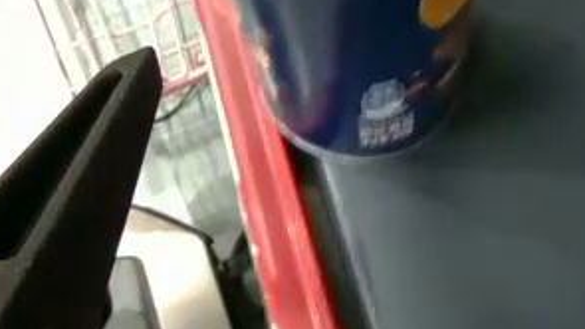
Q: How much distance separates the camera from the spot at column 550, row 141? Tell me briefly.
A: 0.195 metres or so.
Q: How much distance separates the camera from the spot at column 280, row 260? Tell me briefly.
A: 0.213 metres or so.
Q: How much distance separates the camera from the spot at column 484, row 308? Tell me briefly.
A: 0.181 metres or so.
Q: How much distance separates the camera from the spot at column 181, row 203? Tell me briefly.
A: 1.101 metres or so.
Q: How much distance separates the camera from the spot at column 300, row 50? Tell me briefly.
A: 0.143 metres or so.
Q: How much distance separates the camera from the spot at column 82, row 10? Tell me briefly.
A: 1.239 metres or so.
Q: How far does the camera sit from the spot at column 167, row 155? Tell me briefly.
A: Looks like 1.153 metres.
